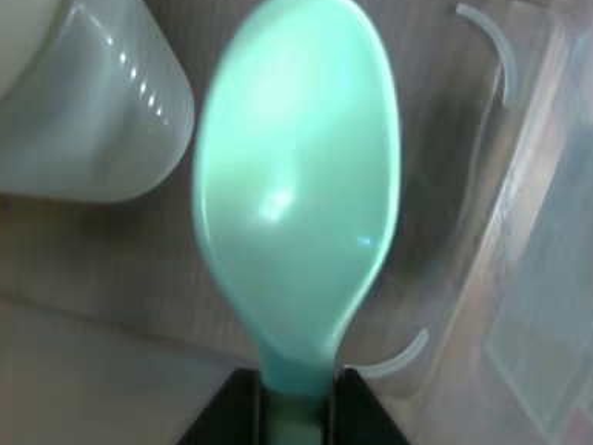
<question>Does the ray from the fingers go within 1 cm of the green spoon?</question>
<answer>No.</answer>
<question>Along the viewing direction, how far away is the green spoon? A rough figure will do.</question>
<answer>10 cm.</answer>
